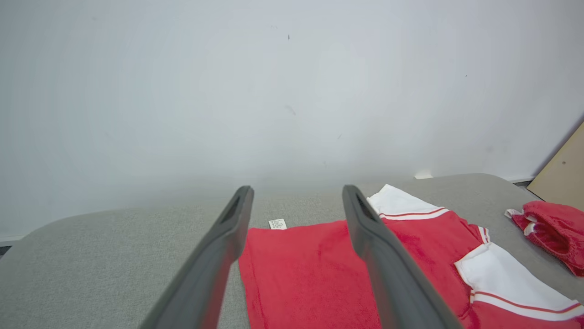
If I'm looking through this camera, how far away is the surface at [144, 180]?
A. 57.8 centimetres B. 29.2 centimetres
A
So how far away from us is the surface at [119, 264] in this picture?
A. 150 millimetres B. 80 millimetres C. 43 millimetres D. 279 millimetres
D
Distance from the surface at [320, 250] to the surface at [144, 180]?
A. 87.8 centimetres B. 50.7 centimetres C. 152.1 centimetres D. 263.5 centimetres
B
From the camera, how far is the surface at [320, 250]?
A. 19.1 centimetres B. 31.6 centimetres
B
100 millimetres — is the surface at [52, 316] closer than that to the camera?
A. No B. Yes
A
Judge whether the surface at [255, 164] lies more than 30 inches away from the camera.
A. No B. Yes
A
